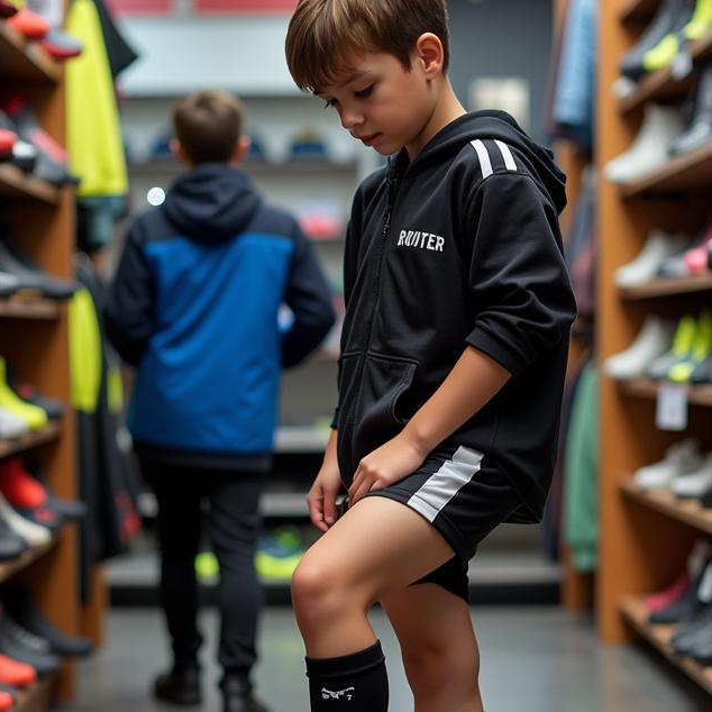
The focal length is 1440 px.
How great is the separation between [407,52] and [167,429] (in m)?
1.87

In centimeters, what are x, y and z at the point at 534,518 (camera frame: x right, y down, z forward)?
(27, 24, 214)

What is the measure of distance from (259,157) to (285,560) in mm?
2211

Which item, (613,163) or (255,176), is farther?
(255,176)

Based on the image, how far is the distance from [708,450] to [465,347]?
2807mm

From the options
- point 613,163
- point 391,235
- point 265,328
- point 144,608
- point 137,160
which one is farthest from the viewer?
point 137,160

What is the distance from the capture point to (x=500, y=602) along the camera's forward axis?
560cm

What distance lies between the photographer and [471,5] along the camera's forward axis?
1061 cm

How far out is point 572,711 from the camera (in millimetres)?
3827

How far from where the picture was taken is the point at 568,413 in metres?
5.55

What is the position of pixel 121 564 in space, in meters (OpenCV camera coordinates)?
(-0.96, 0.85, 5.83)

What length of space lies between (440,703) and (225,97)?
2.15 m

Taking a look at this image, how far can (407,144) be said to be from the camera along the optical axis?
220 cm

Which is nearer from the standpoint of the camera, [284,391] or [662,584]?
[662,584]

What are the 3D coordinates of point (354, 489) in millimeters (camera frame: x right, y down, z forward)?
(-2, 190, 2046)

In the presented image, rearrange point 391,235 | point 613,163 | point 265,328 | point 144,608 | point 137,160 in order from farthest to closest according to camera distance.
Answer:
point 137,160, point 144,608, point 613,163, point 265,328, point 391,235

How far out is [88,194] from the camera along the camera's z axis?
14.9 ft

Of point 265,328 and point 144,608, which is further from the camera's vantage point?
point 144,608

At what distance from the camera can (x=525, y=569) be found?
5733 mm

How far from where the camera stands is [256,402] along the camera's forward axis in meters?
3.75

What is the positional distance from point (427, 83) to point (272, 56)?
5.51m

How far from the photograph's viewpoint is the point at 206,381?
3731mm

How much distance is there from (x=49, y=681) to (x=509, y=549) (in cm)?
312
